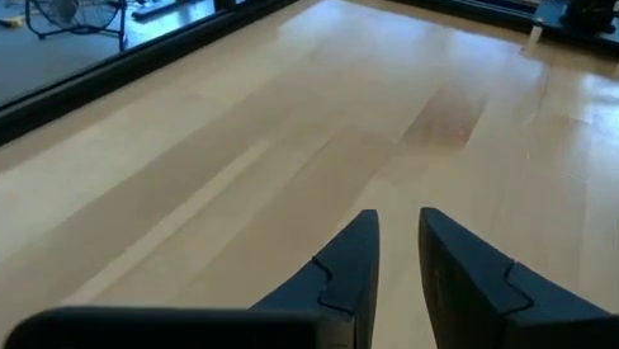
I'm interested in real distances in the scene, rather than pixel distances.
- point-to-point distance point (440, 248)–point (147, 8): 127.4 in
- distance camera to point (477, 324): 2.5 in
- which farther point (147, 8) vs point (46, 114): point (147, 8)
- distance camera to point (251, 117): 13.8 in
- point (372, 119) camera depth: 13.8 in
